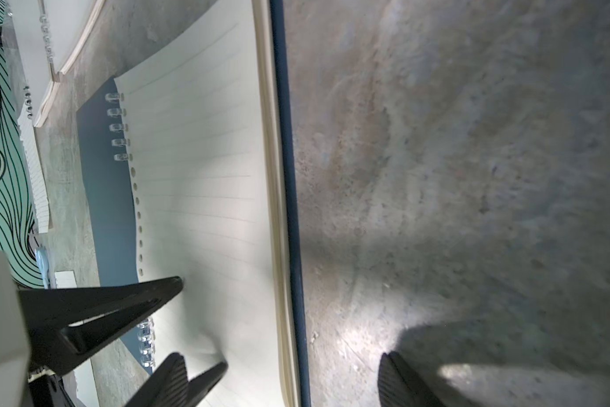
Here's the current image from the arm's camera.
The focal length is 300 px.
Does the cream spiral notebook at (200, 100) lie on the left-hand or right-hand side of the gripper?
left
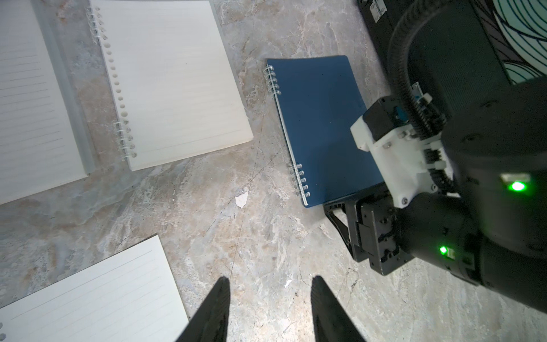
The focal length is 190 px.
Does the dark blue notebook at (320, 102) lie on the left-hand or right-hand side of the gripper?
right
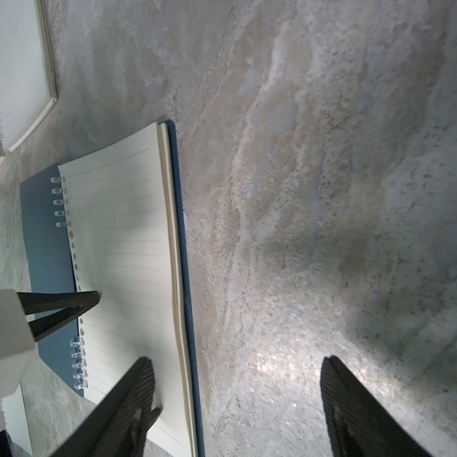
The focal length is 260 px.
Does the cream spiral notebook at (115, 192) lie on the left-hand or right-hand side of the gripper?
left
